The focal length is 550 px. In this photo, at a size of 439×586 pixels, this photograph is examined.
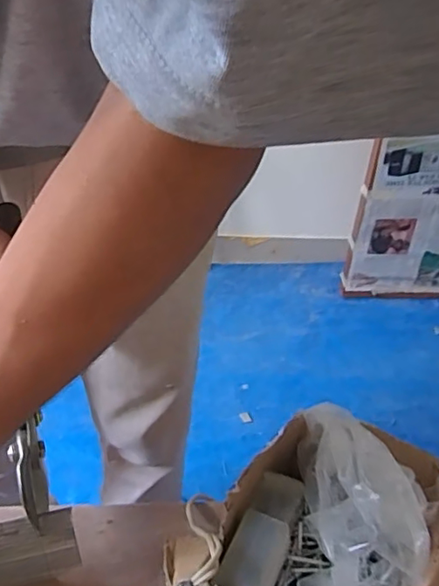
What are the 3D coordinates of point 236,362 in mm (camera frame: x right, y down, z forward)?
(35, 192, 1508)

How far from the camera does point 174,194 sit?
20.2cm

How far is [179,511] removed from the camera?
0.366 m

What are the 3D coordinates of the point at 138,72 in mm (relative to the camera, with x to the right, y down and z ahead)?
(-27, -69, 175)

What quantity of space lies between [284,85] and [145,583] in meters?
0.301

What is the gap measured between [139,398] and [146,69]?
0.488m

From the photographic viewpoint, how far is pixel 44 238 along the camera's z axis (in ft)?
0.689

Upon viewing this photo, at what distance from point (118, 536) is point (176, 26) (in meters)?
0.313

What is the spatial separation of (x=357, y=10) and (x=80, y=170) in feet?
0.334

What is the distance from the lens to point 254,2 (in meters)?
0.139

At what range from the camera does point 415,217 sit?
1558 millimetres

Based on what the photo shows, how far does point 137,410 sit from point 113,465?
18.6 centimetres

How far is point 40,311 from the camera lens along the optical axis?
0.220 m

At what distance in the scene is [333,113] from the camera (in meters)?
0.185

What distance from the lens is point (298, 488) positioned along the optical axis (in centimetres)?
33.3

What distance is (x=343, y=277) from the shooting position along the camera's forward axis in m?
1.731

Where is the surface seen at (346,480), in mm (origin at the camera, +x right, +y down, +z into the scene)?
(64, 99, 298)
